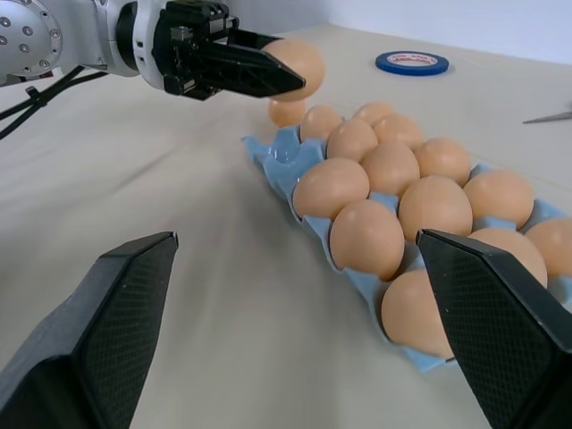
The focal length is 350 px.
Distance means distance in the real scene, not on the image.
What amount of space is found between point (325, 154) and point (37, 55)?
212 millimetres

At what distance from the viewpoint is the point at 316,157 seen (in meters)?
0.278

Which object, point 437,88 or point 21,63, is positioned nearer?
point 21,63

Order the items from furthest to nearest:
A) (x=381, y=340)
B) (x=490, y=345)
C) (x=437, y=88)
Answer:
(x=437, y=88) > (x=381, y=340) > (x=490, y=345)

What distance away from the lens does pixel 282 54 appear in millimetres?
232

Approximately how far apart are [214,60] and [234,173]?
11.6 cm

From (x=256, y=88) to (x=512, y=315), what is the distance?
0.214 meters

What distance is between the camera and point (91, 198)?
0.306 meters

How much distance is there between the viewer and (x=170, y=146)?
0.376m

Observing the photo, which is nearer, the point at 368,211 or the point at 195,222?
the point at 368,211

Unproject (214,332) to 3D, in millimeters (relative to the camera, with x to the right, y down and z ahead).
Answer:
(-38, 67, 199)

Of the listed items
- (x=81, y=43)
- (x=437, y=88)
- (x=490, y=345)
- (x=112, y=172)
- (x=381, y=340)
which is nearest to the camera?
(x=490, y=345)

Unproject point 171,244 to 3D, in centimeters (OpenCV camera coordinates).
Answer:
(-3.1, 0.9, 10.0)

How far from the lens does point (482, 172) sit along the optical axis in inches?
9.75

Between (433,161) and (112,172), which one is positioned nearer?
(433,161)

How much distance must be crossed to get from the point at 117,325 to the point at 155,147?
338mm

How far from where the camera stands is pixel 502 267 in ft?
0.231

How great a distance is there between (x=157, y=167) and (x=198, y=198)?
7.5cm

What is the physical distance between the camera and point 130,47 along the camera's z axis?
0.240m

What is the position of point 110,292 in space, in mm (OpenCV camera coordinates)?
(-31, 15, 64)

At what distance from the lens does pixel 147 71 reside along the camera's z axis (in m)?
0.239

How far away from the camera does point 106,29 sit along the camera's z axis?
238 mm

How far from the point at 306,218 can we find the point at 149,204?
0.483 ft
